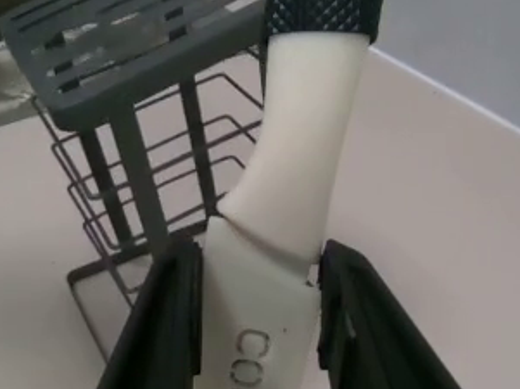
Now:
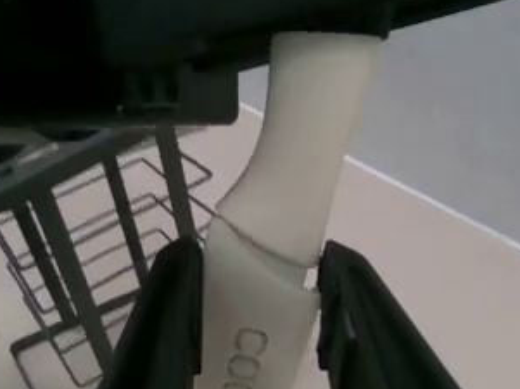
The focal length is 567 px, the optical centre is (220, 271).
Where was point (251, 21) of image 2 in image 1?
moved
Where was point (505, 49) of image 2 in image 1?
out of view
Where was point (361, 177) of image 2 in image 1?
[455, 109]
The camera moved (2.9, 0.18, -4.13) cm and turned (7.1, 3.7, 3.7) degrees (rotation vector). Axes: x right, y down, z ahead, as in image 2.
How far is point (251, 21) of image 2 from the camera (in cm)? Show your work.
In image 1: it moved, so can't triangulate
Depth by eye ≈ 9.3 cm
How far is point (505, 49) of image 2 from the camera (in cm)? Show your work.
In image 1: out of view, so can't triangulate
Depth by eye ≈ 47.0 cm
